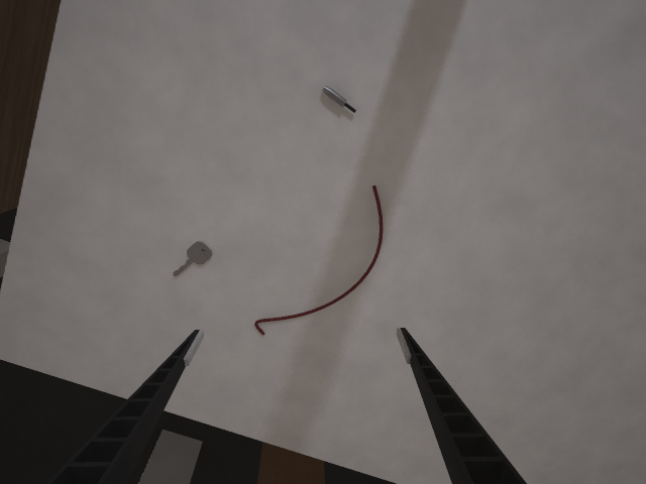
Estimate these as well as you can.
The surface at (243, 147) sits 38cm from the camera.
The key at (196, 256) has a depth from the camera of 42cm.
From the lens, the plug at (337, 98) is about 36cm away.
